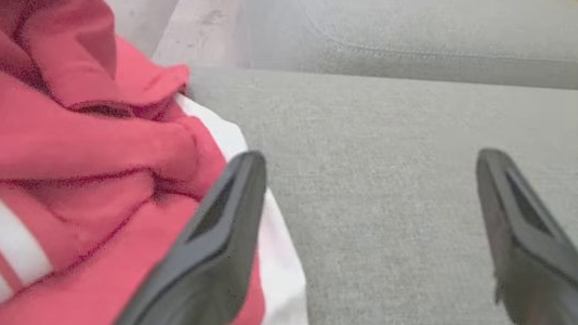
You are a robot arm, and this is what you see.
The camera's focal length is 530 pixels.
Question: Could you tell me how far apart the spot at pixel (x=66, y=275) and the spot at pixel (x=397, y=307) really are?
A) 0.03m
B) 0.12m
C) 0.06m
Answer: B) 0.12m

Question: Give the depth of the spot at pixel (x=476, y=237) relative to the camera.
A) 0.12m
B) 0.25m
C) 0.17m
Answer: B) 0.25m

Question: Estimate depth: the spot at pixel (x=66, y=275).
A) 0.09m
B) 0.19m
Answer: B) 0.19m

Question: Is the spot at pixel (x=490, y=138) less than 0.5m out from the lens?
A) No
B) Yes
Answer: B) Yes

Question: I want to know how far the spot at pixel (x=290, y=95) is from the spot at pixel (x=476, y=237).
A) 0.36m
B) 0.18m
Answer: B) 0.18m

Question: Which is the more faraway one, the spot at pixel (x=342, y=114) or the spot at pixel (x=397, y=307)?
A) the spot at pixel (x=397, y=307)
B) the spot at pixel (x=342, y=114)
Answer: B) the spot at pixel (x=342, y=114)

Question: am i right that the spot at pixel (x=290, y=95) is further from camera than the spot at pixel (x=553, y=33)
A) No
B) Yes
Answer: A) No

